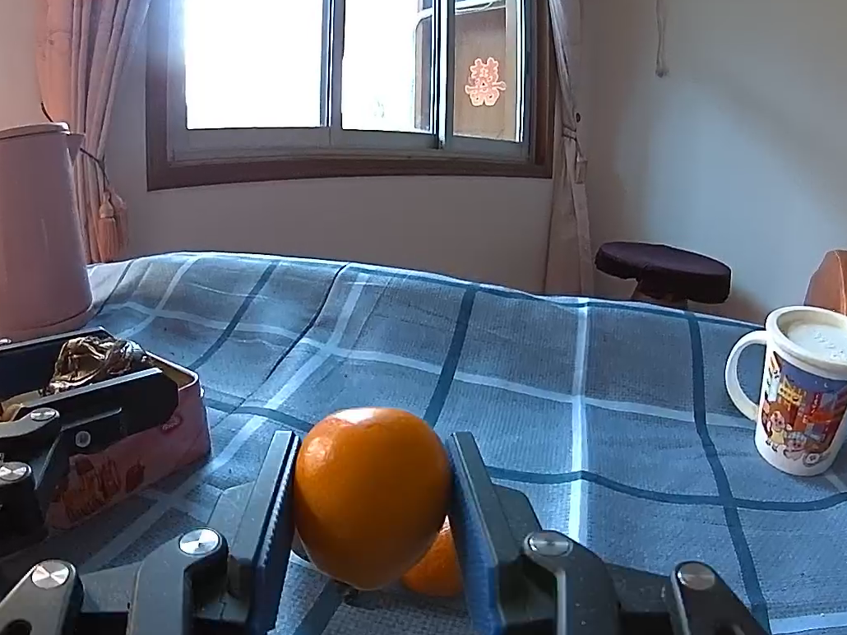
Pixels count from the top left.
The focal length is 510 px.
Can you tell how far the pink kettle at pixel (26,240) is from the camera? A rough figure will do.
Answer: around 0.44 metres
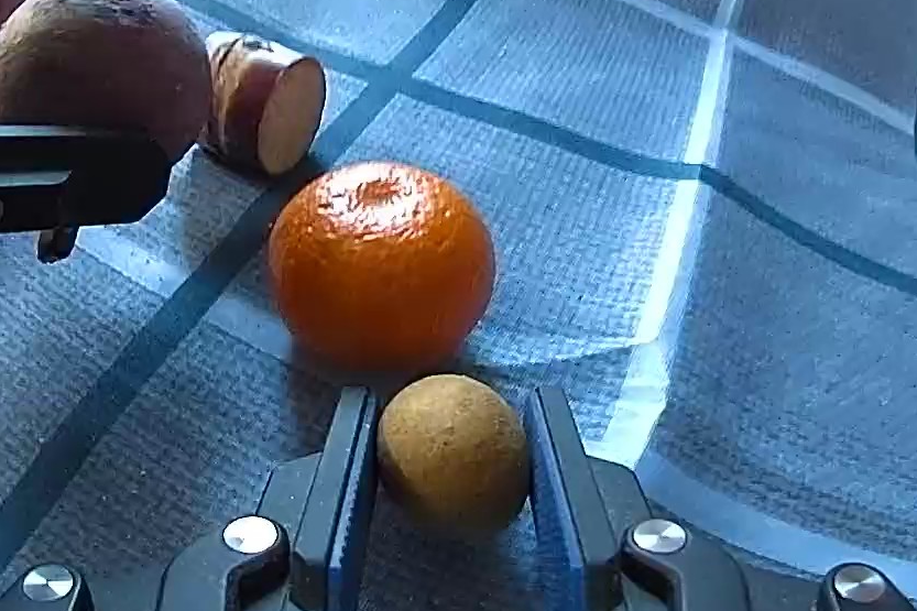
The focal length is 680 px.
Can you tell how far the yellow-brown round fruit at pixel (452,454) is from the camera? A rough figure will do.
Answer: around 0.10 metres
